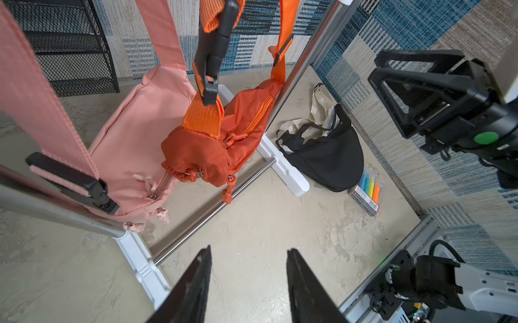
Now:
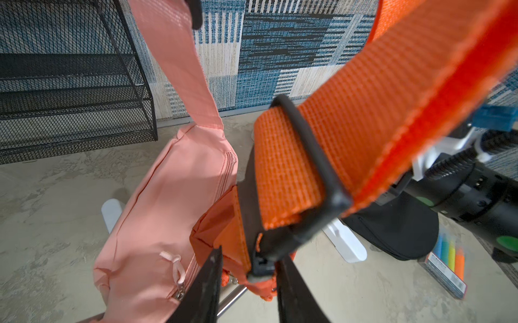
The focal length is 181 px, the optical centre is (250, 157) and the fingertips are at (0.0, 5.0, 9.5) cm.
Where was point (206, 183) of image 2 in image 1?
[172, 122]
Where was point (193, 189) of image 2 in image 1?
[160, 128]
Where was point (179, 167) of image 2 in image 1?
[145, 111]
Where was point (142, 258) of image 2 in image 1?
[116, 181]
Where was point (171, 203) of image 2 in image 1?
[139, 141]
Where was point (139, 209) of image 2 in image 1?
[109, 142]
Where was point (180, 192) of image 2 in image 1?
[147, 132]
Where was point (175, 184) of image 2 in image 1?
[142, 125]
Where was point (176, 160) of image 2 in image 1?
[142, 104]
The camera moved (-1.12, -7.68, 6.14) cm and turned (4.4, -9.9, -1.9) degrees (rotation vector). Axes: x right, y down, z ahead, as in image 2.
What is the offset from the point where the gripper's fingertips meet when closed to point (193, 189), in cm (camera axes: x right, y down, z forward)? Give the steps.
Match in image 1: (160, 128)
Lens distortion: small, but non-square pixels can throw off triangulation
Estimated depth ≈ 29.0 cm
Right of the camera ≈ -9.2 cm
Down from the camera ≈ 4.8 cm
Offset = (right, down, depth) - fingertips = (-9.2, 4.8, 29.0) - (0.0, 5.0, 9.5) = (-9.2, -0.2, 19.5) cm
Would closing now pinch that exact spot? no
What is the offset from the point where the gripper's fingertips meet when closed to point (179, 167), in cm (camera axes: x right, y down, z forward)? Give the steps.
Match in image 1: (145, 111)
Lens distortion: small, but non-square pixels can throw off triangulation
Estimated depth ≈ 29.8 cm
Right of the camera = (x - centre x) × depth / focal length = (179 - 250) × 29.8 / 181 = -11.7 cm
Down from the camera = (y - centre y) × depth / focal length = (167 - 157) × 29.8 / 181 = 1.6 cm
Offset = (right, down, depth) - fingertips = (-11.7, 1.6, 29.8) - (0.0, 5.0, 9.5) = (-11.7, -3.4, 20.3) cm
Would closing now pinch that exact spot? no
